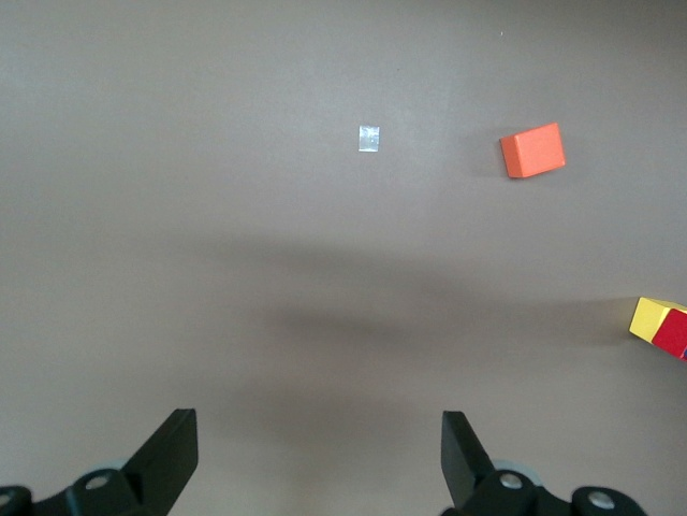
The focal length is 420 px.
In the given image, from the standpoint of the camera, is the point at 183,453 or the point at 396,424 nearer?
the point at 183,453

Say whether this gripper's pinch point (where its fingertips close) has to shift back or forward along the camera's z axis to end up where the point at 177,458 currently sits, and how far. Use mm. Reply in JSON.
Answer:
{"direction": "back", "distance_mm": 31}

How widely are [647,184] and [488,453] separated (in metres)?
0.418

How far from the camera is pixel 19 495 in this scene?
0.097 m

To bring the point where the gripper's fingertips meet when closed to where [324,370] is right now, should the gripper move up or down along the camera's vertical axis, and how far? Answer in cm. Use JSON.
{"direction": "down", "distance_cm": 8.7}

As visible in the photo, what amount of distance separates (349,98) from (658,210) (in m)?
0.414

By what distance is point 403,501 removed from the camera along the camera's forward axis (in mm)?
619

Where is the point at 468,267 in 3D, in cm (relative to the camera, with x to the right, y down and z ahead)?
(15.9, 0.6, 54.4)

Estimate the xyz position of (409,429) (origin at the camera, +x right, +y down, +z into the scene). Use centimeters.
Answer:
(9.0, 23.9, 59.4)

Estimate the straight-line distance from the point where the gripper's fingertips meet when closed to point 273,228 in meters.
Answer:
0.400

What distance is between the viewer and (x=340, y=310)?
560mm

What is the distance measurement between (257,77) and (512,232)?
0.372 m

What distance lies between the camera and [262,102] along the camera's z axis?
50.8 cm

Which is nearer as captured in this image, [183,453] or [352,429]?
[183,453]

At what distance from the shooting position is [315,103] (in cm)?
50.6

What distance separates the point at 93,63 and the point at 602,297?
710 millimetres

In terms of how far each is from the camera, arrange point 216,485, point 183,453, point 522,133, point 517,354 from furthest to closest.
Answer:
point 216,485, point 517,354, point 522,133, point 183,453

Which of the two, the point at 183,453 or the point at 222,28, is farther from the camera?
the point at 222,28

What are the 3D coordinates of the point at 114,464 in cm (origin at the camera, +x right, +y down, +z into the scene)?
(-35.1, 30.5, 62.3)

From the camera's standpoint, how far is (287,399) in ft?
1.937

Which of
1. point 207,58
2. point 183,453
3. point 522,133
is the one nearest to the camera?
point 183,453

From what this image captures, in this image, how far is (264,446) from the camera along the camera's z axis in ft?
1.995

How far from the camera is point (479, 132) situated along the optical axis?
0.509 m

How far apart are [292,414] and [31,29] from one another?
23.14 inches

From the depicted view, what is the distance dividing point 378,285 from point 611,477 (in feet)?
1.474

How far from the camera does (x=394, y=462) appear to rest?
1.990ft

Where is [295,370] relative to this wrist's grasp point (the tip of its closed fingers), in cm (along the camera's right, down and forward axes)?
(-6.1, 8.8, 41.6)
